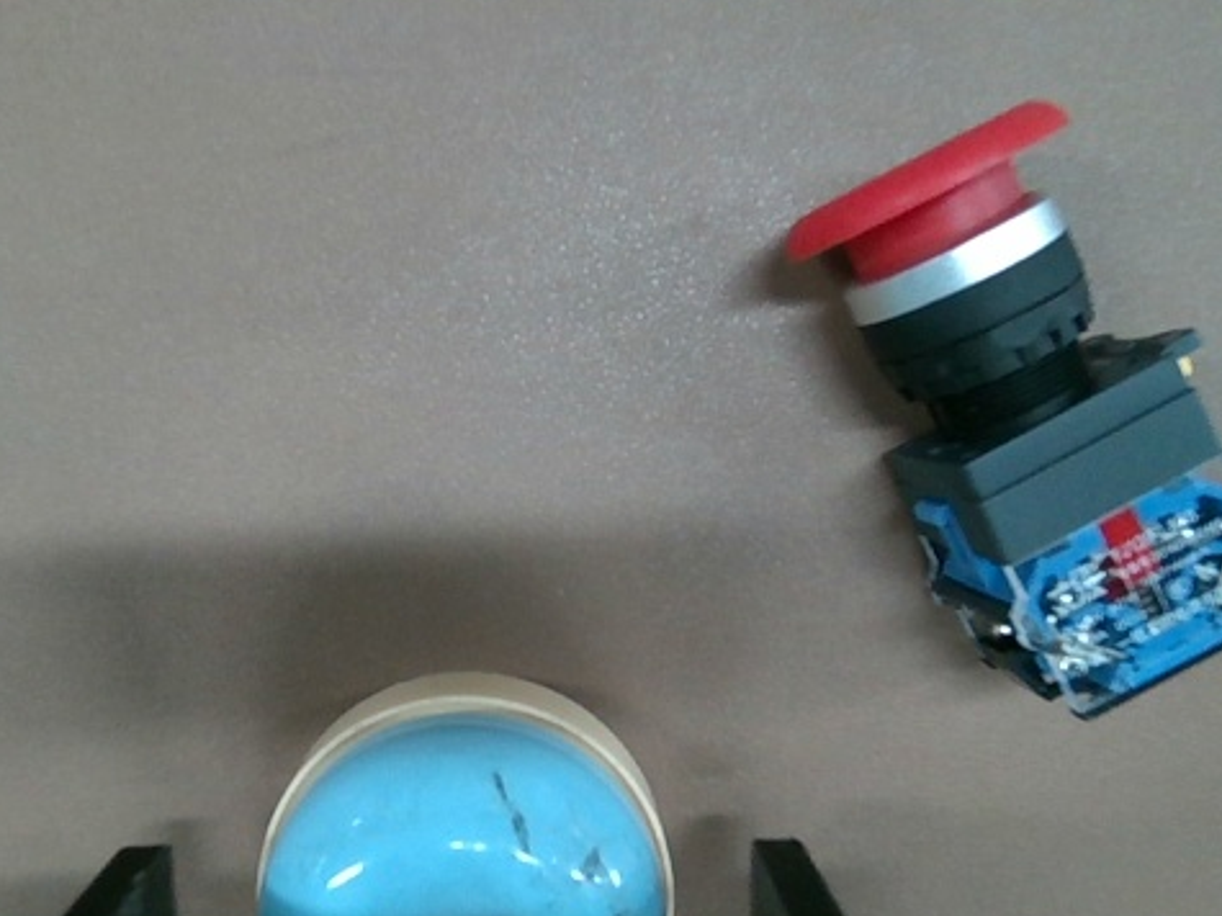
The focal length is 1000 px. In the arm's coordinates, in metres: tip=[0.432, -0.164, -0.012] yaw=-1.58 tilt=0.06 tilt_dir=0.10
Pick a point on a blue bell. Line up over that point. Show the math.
Blue bell: pixel (469, 891)
Where the gripper would land: (461, 863)
Gap right in the picture ≈ 0.003 m
Gap up in the picture ≈ 0.012 m (as if seen from straight overhead; perspective puts the point's pixel below the landing spot)
Picture right, in the arm's axes = (cos(yaw), sin(yaw)) = (cos(-1.58), sin(-1.58)) = (-0.009, -1.000)
Picture up, in the arm's axes = (-sin(yaw), cos(yaw)) = (1.000, -0.009)
Move = gap right × picture right + gap up × picture up = 0.003 × (-0.009, -1.000) + 0.012 × (1.000, -0.009) = (0.012, -0.003) m
Goal = tip + move = (0.432, -0.164) + (0.012, -0.003) = (0.444, -0.167) m
Length of the move = √(0.012² + (-0.003)²) = 0.012 m
Lined up before the move (within 0.02 m)? 0.012 < 0.02, so yes
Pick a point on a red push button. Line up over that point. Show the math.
Red push button: pixel (1038, 482)
Where the gripper would land: (461, 863)
Gap right in the picture ≈ 0.076 m
Gap up in the picture ≈ 0.063 m
Picture right, in the arm's axes = (cos(yaw), sin(yaw)) = (cos(-1.58), sin(-1.58)) = (-0.009, -1.000)
Picture up, in the arm's axes = (-sin(yaw), cos(yaw)) = (1.000, -0.009)
Move = gap right × picture right + gap up × picture up = 0.076 × (-0.009, -1.000) + 0.063 × (1.000, -0.009) = (0.062, -0.077) m
Goal = tip + move = (0.432, -0.164) + (0.062, -0.077) = (0.494, -0.241) m
Length of the move = √(0.062² + (-0.077)²) = 0.099 m
Lined up before the move (within 0.02 m)? 0.099 ≥ 0.02, so no
